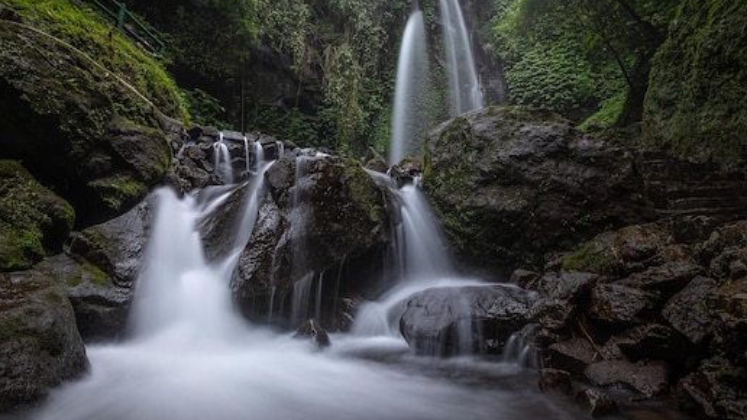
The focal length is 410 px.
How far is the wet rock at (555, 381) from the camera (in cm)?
361.3
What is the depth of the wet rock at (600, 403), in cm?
305.4
